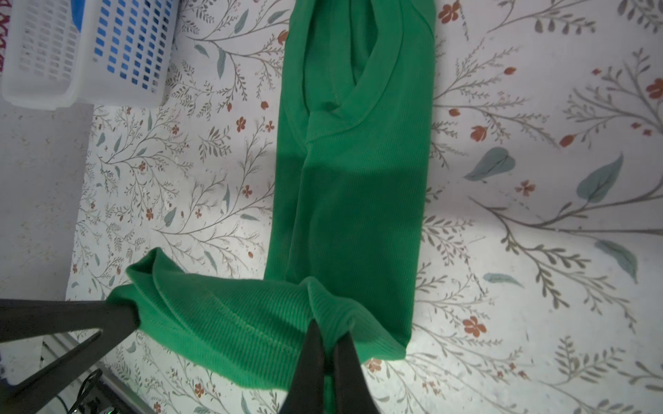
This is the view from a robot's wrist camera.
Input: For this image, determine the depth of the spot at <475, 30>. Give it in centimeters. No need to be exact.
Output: About 18 cm.
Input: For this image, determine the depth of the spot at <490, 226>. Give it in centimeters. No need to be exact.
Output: About 17 cm.
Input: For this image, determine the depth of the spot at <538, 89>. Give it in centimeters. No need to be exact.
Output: About 17 cm.
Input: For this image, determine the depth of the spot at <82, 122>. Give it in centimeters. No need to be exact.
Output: About 47 cm.
